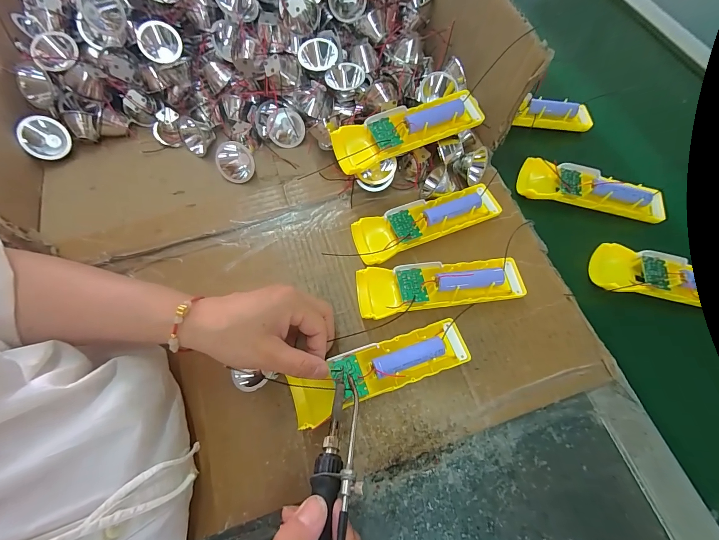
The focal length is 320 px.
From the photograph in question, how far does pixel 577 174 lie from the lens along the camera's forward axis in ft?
1.148

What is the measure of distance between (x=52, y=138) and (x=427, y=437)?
0.497 m

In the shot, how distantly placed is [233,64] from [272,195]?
150 millimetres

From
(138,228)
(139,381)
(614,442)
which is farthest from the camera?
(138,228)

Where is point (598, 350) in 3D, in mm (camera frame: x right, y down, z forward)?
(217, 73, 289)

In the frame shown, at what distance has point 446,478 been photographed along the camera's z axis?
26.7 centimetres

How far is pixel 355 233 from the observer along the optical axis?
1.084 feet

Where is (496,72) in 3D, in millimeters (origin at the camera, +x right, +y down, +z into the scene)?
(138, -200, 323)

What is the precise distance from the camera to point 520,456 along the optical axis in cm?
27.0

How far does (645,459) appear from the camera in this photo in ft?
0.854

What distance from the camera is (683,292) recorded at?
0.299 meters

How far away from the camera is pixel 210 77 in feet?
1.171

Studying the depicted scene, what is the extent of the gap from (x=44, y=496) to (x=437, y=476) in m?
0.255

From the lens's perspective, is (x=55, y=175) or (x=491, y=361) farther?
(x=55, y=175)

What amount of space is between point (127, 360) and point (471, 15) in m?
0.462

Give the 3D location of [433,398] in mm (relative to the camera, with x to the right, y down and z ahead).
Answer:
(67, 115, 286)

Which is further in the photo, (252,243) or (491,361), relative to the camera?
(252,243)

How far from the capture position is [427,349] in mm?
276

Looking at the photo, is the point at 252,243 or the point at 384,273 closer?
the point at 384,273

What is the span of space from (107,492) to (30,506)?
0.108 ft

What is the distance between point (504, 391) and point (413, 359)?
0.090 metres

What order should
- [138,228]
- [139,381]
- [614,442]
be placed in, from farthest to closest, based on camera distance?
[138,228] > [614,442] > [139,381]

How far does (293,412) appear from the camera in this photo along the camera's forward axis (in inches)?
11.21
